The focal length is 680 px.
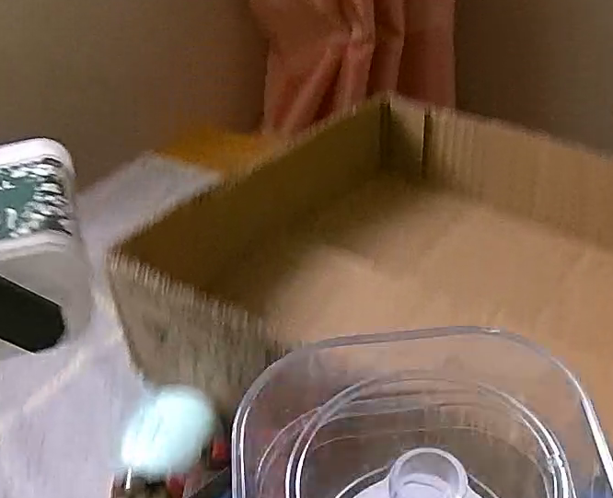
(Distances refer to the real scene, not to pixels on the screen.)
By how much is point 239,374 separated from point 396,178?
9.69 inches

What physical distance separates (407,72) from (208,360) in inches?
23.90

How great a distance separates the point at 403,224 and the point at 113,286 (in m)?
0.202

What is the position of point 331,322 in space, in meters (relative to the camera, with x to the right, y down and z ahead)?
(0.014, 0.040, 0.370)

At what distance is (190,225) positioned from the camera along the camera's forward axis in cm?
37.0

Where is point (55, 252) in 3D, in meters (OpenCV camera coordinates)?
(-0.080, 0.000, 0.207)

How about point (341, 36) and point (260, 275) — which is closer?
point (260, 275)

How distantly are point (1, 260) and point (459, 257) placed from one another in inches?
11.44

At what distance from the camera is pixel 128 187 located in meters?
0.535

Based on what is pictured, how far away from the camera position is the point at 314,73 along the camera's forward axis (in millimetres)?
786

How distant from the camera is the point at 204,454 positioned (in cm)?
29.7

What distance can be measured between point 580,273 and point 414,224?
0.114 meters

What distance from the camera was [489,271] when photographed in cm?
40.5

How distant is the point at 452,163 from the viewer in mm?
469

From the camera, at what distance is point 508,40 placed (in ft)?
3.127

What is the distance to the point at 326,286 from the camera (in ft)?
1.293

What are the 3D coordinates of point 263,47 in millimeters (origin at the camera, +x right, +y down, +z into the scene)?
(-63, -267, 887)

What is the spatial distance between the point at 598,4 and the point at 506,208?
546 mm

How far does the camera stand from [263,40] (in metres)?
0.879
